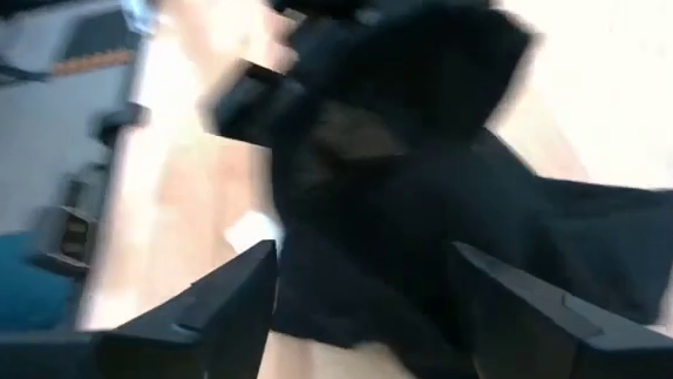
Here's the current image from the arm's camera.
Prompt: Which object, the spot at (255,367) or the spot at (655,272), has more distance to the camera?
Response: the spot at (655,272)

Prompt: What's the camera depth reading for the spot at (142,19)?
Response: approx. 19.1 inches

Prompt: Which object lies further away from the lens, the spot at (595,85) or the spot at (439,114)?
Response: the spot at (595,85)

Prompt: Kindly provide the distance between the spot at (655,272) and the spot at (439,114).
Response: approx. 9.2 inches

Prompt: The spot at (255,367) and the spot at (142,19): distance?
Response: approx. 21.0 inches

